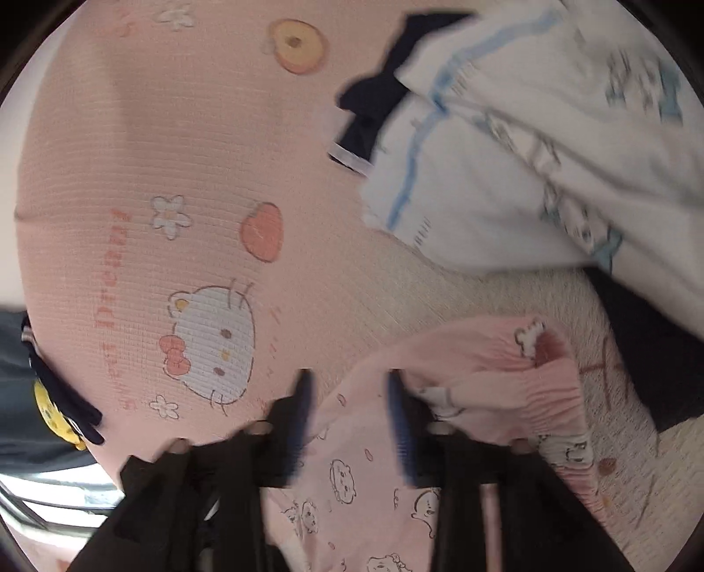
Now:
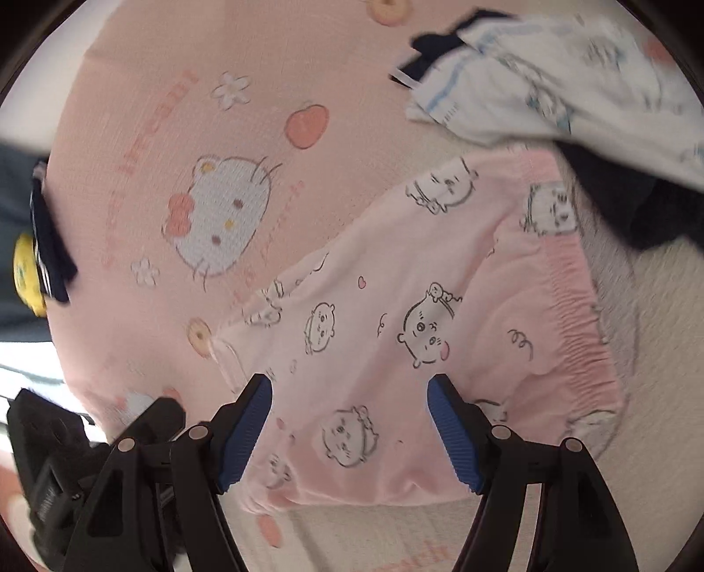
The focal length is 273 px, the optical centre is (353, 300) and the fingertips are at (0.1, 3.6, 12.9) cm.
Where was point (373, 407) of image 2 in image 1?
[403, 556]
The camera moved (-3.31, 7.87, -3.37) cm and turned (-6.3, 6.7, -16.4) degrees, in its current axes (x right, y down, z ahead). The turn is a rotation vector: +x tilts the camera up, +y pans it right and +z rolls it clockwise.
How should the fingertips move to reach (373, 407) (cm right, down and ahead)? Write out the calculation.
Same point in image 1: (403, 556)
Lens distortion: too large to triangulate
Depth by eye ~ 14.6 cm
Right of the camera ~ 1.2 cm
Down from the camera ~ 6.1 cm
From the fingertips = (right, down, depth) - fingertips = (1.2, 6.1, 14.6) - (0.1, 3.6, 12.9) = (1.1, 2.5, 1.7) cm
Between the fingers? no
